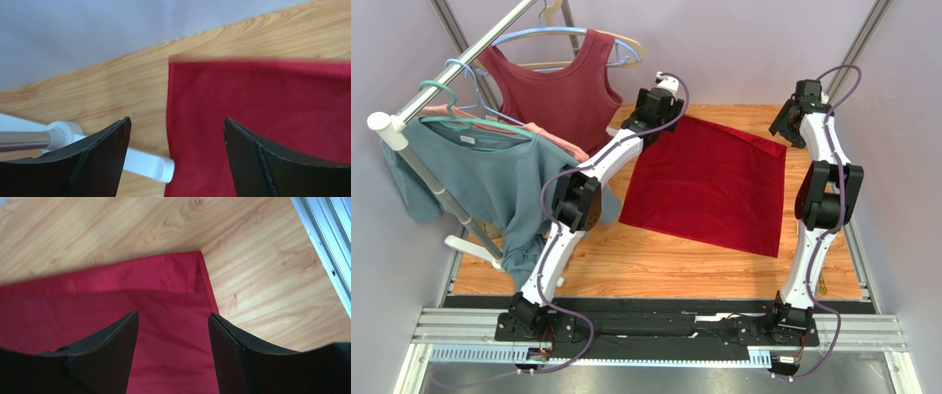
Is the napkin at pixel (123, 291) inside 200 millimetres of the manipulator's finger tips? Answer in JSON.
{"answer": true}
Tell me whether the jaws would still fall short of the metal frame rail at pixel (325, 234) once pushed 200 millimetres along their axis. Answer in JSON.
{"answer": false}
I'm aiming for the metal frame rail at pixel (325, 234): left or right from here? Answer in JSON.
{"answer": "right"}
